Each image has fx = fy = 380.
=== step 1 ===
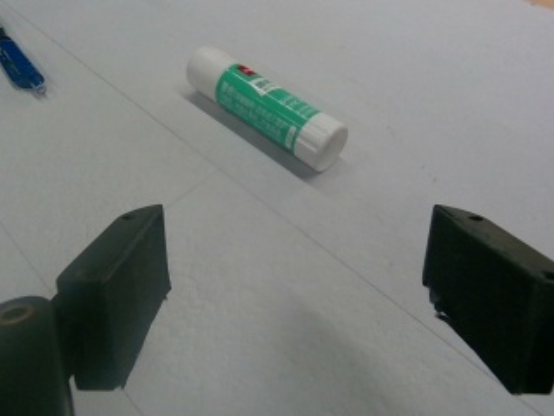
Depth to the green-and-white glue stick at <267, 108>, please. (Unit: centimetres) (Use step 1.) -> 18.6
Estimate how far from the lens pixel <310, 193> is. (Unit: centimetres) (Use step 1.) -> 18.5
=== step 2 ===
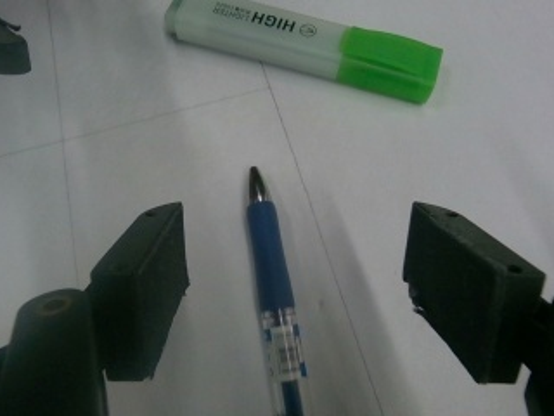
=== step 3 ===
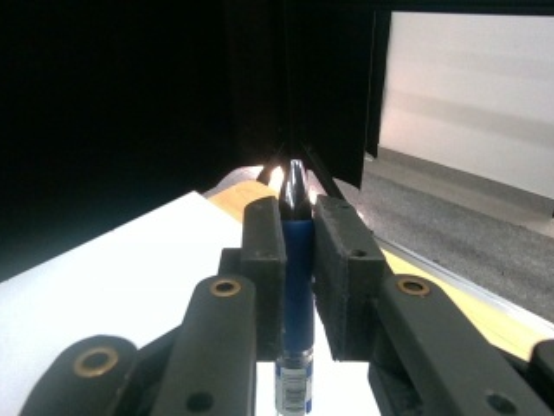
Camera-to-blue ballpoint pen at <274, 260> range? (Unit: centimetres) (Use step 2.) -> 13.0
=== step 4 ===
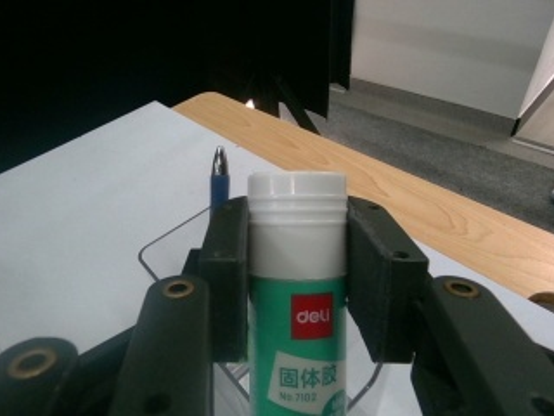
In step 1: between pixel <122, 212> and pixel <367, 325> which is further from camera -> pixel <122, 212>
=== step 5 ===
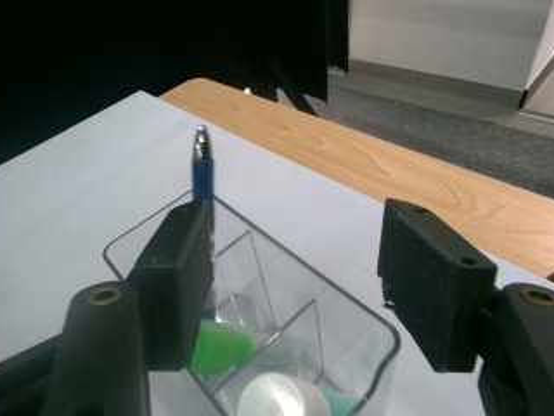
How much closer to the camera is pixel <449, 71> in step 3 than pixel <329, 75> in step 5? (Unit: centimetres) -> 42.4
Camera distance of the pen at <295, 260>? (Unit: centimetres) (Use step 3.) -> 9.1
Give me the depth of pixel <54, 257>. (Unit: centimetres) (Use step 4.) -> 34.5
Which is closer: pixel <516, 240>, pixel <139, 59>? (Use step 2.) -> pixel <516, 240>
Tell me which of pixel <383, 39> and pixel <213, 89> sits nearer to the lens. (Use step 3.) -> pixel <213, 89>
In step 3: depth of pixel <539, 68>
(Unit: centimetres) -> 124.2
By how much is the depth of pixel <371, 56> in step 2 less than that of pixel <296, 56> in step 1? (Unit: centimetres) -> 9.9
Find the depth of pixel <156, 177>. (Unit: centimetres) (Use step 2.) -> 15.1
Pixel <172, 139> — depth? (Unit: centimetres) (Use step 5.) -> 43.2
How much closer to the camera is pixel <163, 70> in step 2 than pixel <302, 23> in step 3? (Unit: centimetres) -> 105.5
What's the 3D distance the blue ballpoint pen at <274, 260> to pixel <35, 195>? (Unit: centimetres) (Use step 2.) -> 10.2
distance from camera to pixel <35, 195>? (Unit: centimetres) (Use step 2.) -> 14.9
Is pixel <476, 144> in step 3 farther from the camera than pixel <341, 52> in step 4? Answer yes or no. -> No
